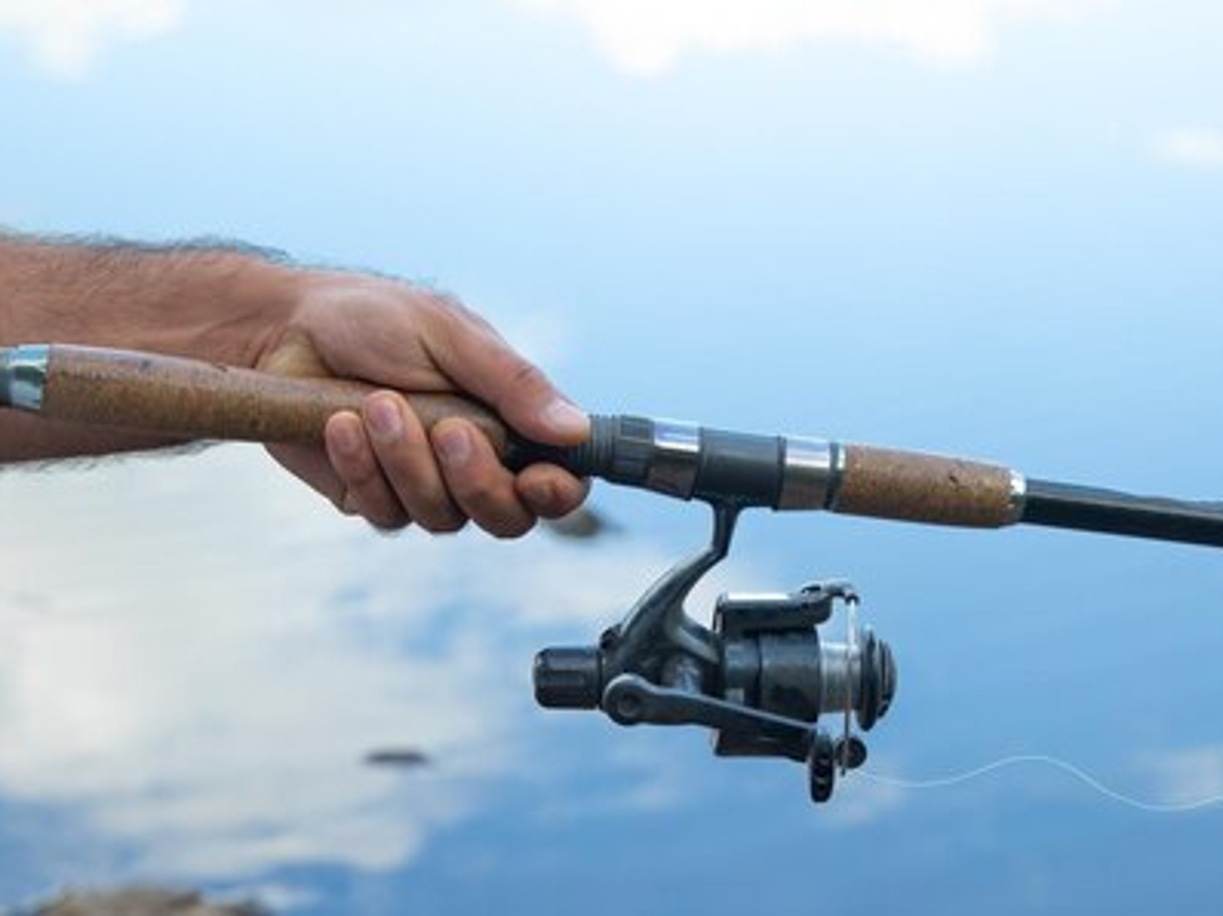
The estimated depth of the spinning reel from the camera is 1.2 m.
Straight-line distance, pixel [284, 398] to pixel [898, 484]: 0.2 m.
The vector from pixel [444, 474] to pixel [185, 308] has a length of 0.2 m.
Pixel [444, 474] is at a depth of 1.2 m.
The range from the camera to pixel [284, 398] is 1.2 m.
Pixel [185, 308] has a depth from the camera of 1.3 m.
The z-distance from the camera to pixel [898, 484] is 1.2 m.
